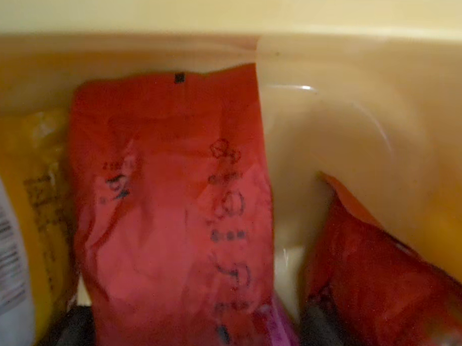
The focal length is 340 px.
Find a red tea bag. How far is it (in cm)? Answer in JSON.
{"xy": [172, 189], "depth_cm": 8.4}
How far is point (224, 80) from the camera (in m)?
0.096
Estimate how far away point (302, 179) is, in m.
0.109
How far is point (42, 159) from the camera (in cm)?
9.1
